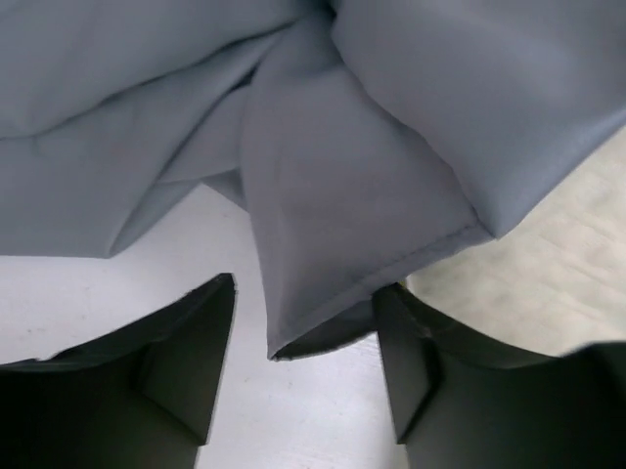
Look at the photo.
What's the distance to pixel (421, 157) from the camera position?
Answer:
0.135 m
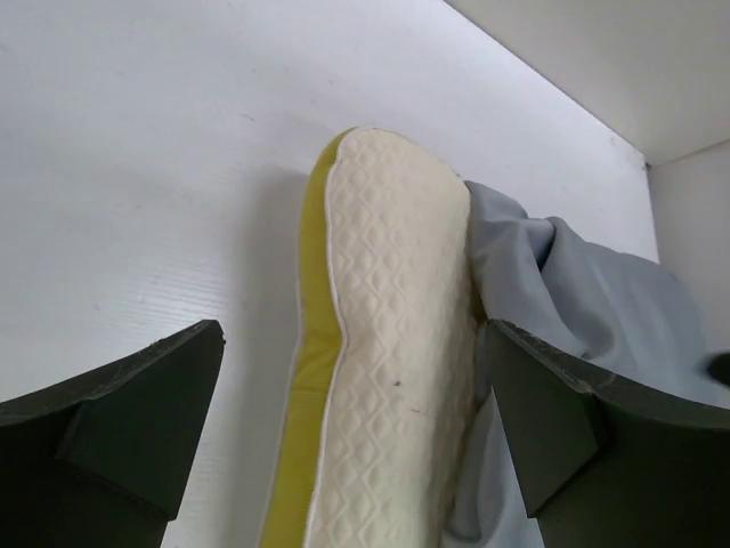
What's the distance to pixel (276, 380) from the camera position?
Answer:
0.311 m
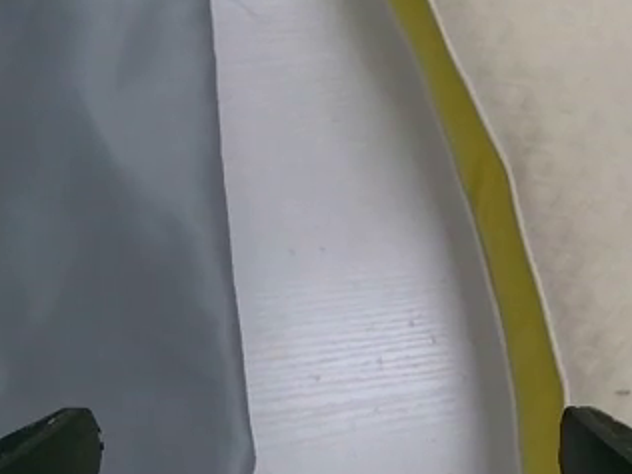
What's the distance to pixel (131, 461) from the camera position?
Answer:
0.360 m
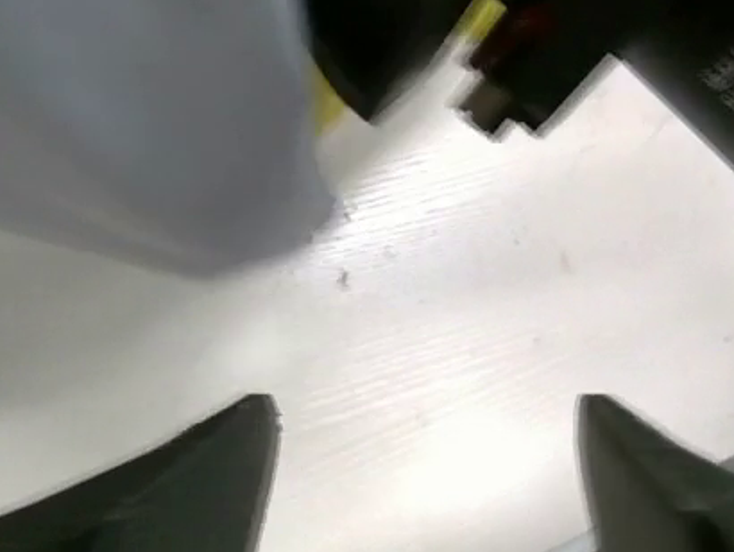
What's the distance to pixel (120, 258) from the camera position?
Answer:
0.348 m
